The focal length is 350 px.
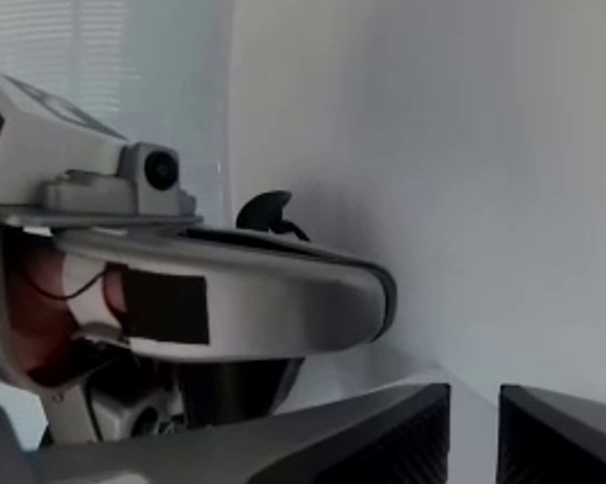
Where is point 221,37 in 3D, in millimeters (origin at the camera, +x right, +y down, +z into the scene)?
(-292, -607, 1052)

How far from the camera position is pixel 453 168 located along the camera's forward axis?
0.474 m

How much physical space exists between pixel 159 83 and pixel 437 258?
3.159 ft

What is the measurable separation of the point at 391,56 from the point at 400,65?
2.08 inches

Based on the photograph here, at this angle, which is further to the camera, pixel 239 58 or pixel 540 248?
pixel 239 58

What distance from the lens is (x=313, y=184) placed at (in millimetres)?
1172

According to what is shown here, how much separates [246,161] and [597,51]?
1018 millimetres

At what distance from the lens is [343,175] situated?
0.932 meters

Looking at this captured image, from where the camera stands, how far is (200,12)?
102.6cm

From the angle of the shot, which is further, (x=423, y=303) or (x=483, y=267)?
(x=423, y=303)

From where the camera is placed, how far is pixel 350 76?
0.835 m

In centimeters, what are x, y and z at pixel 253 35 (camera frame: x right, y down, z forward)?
(-19.7, -62.9, 105.9)

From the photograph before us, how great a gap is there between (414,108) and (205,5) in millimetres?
848

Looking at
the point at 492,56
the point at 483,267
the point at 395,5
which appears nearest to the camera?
the point at 492,56

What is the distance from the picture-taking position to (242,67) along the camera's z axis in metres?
1.073

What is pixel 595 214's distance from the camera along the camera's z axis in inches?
9.68

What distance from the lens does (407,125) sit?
1.939 ft

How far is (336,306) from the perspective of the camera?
4.17 inches

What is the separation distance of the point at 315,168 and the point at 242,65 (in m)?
0.395

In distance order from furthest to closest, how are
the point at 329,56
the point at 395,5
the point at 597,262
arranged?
1. the point at 329,56
2. the point at 395,5
3. the point at 597,262

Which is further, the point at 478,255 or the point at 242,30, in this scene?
the point at 242,30

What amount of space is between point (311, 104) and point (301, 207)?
1.097ft

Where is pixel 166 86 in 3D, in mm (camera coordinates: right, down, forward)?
(-433, -442, 1057)
